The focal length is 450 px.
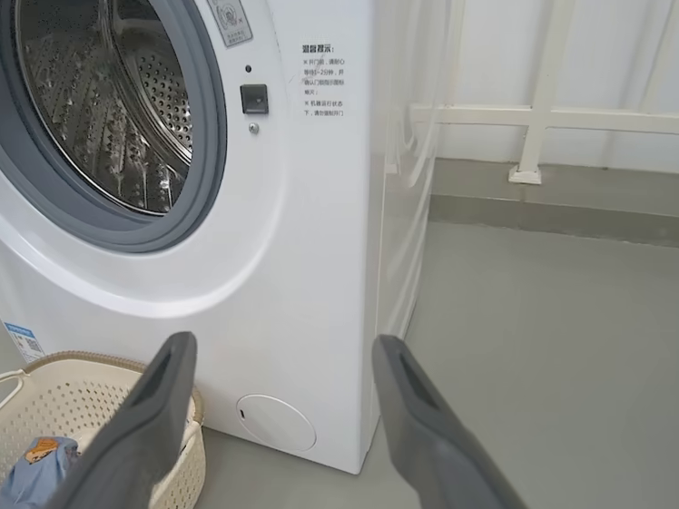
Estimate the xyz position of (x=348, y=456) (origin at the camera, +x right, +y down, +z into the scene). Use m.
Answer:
(0.009, 0.226, 0.503)

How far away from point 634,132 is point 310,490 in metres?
0.934

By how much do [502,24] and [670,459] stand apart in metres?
0.809

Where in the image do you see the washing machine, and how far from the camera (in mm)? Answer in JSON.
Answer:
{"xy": [270, 248], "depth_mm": 379}

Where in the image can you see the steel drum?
[106,84]

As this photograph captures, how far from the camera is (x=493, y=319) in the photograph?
31.53 inches

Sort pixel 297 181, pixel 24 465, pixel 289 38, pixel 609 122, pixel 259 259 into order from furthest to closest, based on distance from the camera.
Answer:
pixel 609 122 → pixel 24 465 → pixel 259 259 → pixel 297 181 → pixel 289 38

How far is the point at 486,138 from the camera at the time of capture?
111.7 centimetres

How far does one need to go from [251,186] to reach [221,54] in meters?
0.102

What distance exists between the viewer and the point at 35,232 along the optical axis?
1.610 ft

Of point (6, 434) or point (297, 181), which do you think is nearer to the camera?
point (297, 181)

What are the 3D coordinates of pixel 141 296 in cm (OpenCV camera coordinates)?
(-22.7, 4.8, 49.0)

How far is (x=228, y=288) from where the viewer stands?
0.425 meters

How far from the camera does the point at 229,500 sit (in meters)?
0.507

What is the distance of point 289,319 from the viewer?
16.42 inches

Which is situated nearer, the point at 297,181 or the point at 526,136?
the point at 297,181

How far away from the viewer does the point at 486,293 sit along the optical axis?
0.863m

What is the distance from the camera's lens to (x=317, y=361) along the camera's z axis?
435 millimetres

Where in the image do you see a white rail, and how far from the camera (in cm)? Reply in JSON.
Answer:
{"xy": [597, 115], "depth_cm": 99.3}

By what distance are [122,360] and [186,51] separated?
1.289 feet
